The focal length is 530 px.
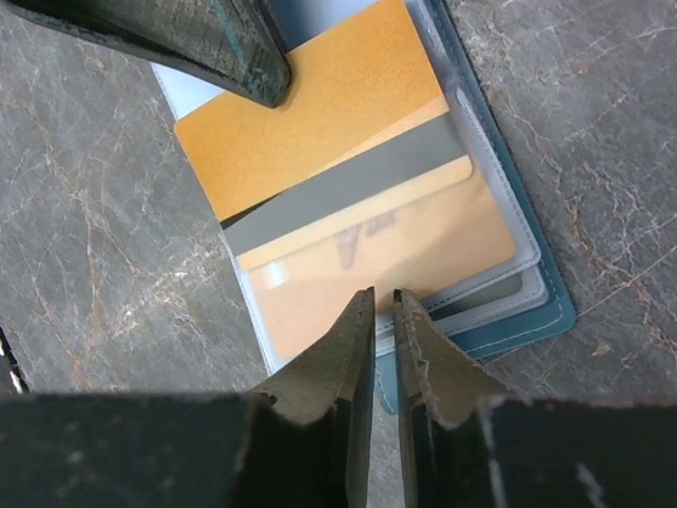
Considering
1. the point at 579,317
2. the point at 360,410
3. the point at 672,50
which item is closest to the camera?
the point at 360,410

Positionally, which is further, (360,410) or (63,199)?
(63,199)

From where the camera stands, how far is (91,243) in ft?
0.799

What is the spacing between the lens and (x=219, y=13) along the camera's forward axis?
0.141 meters

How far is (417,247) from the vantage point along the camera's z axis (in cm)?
15.2

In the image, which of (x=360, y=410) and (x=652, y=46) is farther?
(x=652, y=46)

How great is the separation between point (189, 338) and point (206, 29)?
0.409 ft

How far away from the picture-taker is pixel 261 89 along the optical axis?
0.151 meters

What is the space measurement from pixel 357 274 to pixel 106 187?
0.433 ft

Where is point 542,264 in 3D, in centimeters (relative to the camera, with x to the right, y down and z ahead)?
(5.8, 0.3, 14.3)

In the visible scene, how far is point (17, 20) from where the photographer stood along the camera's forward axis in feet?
0.813

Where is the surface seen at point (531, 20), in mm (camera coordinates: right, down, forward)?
(53, -64, 138)

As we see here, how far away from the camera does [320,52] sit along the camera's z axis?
15.0 cm

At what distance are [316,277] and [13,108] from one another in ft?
0.609

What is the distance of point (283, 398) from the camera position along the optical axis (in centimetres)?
7.6

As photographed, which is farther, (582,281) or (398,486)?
(398,486)

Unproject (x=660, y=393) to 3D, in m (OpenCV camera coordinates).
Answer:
(0.088, 0.038, 0.135)

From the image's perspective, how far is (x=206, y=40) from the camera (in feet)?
0.480

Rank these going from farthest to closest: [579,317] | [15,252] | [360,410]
[15,252] > [579,317] > [360,410]

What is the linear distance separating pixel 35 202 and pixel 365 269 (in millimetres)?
182

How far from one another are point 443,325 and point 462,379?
74 mm

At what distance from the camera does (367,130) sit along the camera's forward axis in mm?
151
